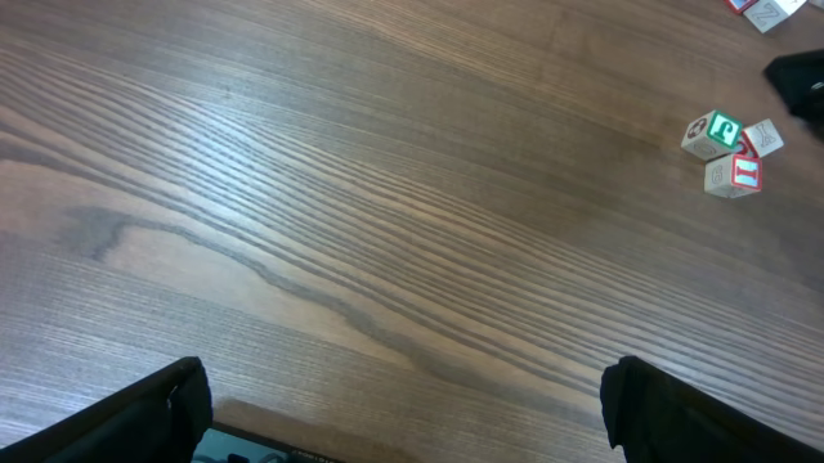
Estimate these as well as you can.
1. sideways move needed to align with the red-faced cube seen at (734, 174)? A rough figure will do. Don't use digits.
Two hundred seventy-nine millimetres right
2. Along the gripper's pointing direction, how far is the fingertip plane from the green-faced cube seen at (713, 133)? A rough figure will do. Don't use digits.
Two hundred ninety-eight millimetres
3. Left or right: which way must the jaws travel to line up with the green-faced cube seen at (713, 133)?
Right
4. What's the depth of the red-faced cube seen at (734, 174) in this frame? A rough figure will do. Don't use digits.
Three hundred sixty millimetres
